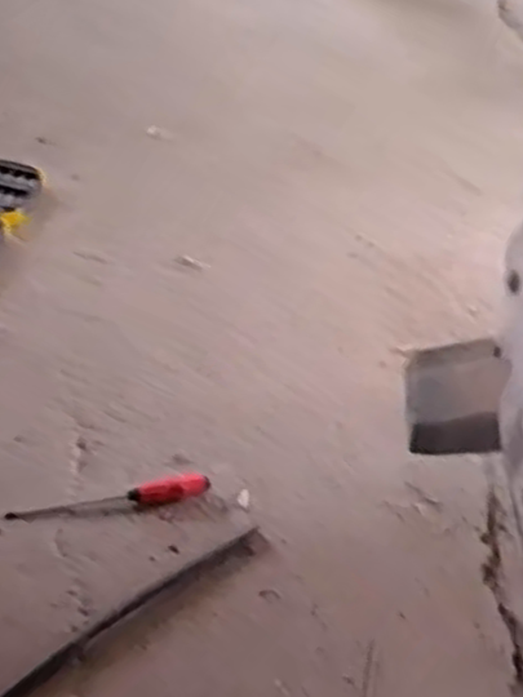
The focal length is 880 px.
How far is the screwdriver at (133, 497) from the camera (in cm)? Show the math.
Opposite edges: (4, 519), (202, 475)
Actual size across the line of sight ≈ 26.5 cm
Apparent size = sqrt((202 - 4)^2 + (519 - 475)^2) = 203 px
Distance = focal length * actual size / apparent size = 880 * 26.5 / 203 = 114.9 cm
